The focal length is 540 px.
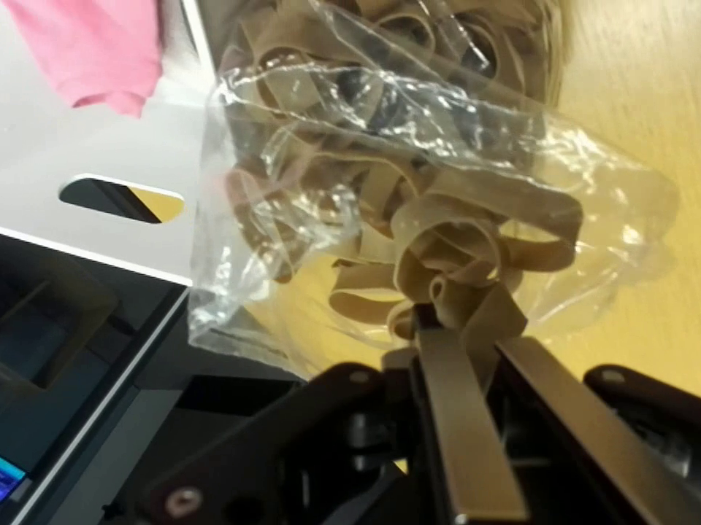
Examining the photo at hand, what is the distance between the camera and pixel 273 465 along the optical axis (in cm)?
8.9

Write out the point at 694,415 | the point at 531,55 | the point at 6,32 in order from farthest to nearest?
1. the point at 6,32
2. the point at 531,55
3. the point at 694,415

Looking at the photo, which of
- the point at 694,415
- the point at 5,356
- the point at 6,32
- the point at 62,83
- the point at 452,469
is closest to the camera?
the point at 452,469

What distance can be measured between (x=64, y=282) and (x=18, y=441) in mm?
990

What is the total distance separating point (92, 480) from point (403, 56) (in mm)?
3815

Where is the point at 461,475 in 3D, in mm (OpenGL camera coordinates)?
(17, -32, -79)

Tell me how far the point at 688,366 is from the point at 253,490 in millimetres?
466

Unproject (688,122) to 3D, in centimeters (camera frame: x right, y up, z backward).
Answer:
(19.2, 8.0, -30.5)

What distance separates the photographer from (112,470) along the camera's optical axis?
3.291 metres

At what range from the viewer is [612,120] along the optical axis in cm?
32.1

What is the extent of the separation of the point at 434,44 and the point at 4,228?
0.321 meters

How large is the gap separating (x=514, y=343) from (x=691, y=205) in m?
0.278

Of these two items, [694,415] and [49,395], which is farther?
[49,395]

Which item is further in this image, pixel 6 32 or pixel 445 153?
pixel 6 32

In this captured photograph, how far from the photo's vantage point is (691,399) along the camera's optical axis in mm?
113

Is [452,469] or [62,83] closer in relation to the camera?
[452,469]

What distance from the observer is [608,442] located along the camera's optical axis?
0.298 feet

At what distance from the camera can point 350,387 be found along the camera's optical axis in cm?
11.4

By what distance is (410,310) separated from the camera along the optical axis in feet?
0.548

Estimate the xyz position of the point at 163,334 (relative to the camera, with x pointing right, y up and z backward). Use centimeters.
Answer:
(-83.3, -32.0, -238.1)

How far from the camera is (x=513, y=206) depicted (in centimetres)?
14.5

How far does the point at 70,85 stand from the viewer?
0.290 m

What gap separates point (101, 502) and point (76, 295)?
1228 mm
